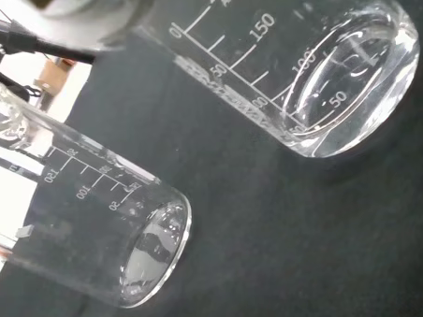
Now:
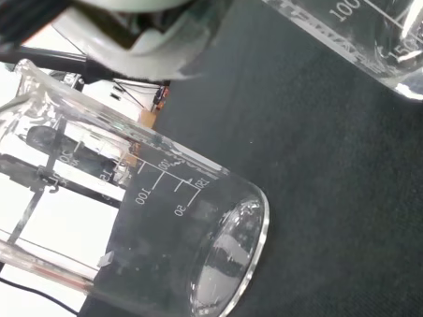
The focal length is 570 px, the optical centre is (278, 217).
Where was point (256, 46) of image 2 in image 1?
hidden
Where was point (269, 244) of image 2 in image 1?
[191, 242]
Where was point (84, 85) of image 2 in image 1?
[5, 55]
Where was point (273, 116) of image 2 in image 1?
[197, 131]
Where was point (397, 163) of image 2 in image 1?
[288, 197]
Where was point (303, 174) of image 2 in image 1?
[220, 189]
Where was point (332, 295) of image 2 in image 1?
[237, 287]
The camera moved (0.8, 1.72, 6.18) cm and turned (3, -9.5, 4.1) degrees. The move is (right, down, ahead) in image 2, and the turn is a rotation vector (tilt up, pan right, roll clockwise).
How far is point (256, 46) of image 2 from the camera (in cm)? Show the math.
In image 1: hidden, so can't triangulate
Estimated depth ≈ 35.4 cm
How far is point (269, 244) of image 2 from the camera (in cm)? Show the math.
In image 1: (191, 242)
Lens distortion: small
Without the rotation = (191, 242) rotated by (-3, 9.5, -4.1) degrees = (289, 274)
Parallax in y = 274 - 244 = 30 px
Pixels from centre = 274 - 217 = 57 px
Depth = (focal length · move down - pixels from centre · move ahead) / parallax = (570 · 1.72 - 57 · 6.18) / 30 = (980.4 - 352.26) / 30 = 628.14 / 30 = 20.9 cm
